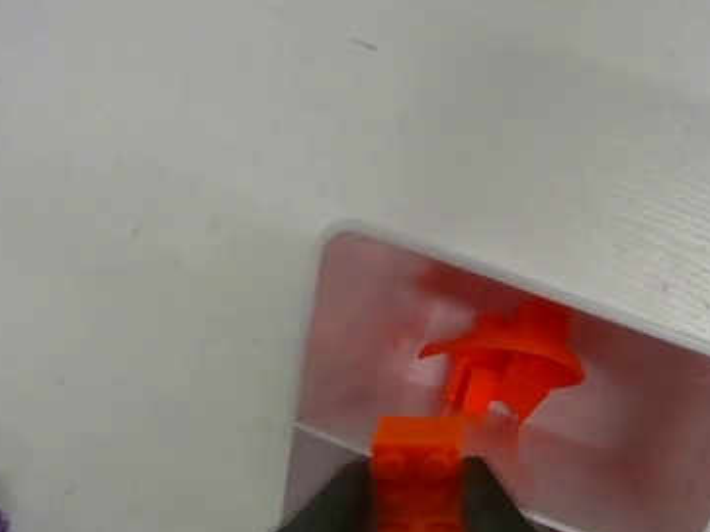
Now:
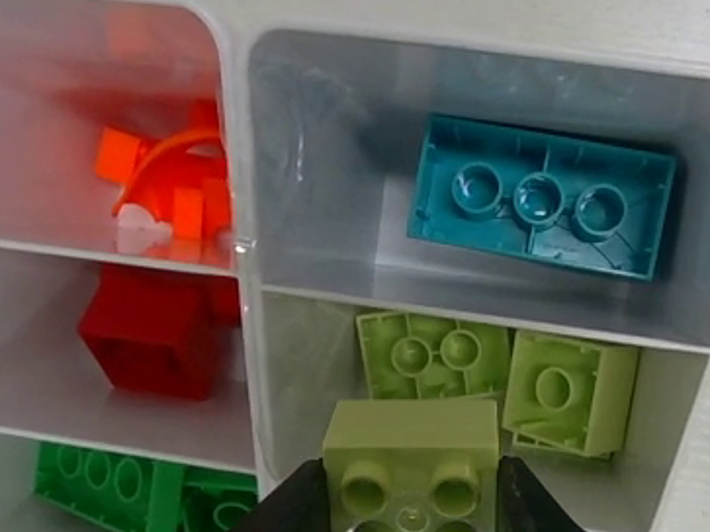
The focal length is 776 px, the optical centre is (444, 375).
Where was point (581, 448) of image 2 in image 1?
out of view
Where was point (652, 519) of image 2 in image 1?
out of view
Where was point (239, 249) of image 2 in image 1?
out of view
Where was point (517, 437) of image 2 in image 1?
out of view
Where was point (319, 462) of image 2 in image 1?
on the gripper
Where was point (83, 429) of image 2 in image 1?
out of view
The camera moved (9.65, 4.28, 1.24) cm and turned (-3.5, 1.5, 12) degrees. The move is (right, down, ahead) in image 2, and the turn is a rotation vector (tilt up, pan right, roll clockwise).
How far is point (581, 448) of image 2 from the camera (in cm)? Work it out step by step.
In image 1: out of view, so can't triangulate
Depth ≈ 21.9 cm
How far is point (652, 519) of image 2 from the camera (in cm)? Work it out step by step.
In image 1: out of view, so can't triangulate
Depth ≈ 17.9 cm
